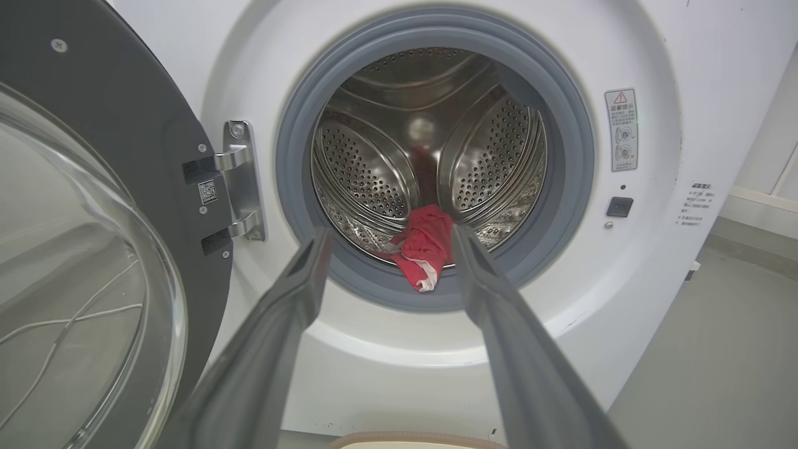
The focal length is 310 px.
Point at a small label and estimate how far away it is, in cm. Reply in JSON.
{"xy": [621, 105], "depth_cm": 28.9}
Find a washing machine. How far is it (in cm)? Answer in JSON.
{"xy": [234, 123], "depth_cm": 32.3}
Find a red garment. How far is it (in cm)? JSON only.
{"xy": [422, 257], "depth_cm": 48.2}
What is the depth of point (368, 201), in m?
0.787
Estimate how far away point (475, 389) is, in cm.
44.5
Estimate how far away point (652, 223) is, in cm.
32.3
